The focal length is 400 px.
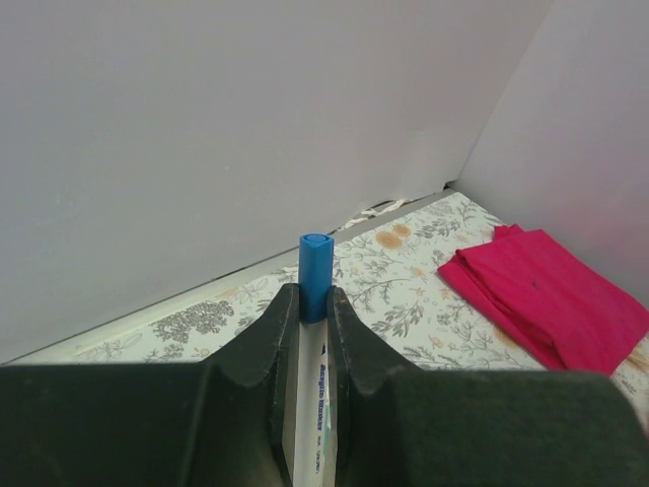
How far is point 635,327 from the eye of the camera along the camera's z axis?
1.774 ft

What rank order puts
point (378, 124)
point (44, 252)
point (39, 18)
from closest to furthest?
point (39, 18) → point (44, 252) → point (378, 124)

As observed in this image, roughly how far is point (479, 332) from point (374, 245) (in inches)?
7.11

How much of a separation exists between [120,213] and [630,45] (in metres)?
0.689

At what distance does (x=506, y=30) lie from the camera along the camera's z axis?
0.573 m

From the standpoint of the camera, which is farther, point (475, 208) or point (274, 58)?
point (475, 208)

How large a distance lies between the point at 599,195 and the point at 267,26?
0.584 metres

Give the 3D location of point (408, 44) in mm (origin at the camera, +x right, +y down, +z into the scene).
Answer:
(105, -232, 452)

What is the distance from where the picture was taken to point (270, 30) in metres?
0.325

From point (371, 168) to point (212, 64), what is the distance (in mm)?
313

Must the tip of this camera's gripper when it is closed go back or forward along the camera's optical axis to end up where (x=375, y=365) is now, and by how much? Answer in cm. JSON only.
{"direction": "back", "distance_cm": 7.3}

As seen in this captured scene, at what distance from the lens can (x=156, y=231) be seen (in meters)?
0.381

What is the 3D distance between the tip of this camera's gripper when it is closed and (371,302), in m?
0.347

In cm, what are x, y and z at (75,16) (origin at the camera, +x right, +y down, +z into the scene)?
(-14.2, -13.5, 23.1)

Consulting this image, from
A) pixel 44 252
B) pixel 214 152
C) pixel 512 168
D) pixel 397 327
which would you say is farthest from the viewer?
pixel 512 168

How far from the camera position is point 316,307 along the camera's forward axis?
0.472 ft

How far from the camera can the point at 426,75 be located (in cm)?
51.8

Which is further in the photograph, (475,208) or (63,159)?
(475,208)

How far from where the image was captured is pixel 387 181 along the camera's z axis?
0.634 m

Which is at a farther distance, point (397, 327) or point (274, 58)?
point (397, 327)

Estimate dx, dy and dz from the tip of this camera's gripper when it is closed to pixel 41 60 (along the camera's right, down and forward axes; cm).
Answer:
(-16.2, -12.9, 8.4)

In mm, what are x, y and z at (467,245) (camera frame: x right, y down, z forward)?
(240, -3, 629)

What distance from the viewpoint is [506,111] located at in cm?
69.3

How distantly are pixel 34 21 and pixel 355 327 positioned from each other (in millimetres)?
253

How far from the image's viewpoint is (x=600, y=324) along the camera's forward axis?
52.4cm

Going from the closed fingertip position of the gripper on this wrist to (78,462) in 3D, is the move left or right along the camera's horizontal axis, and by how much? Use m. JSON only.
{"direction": "left", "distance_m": 0.016}

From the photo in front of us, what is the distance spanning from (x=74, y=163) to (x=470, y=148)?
0.670 m
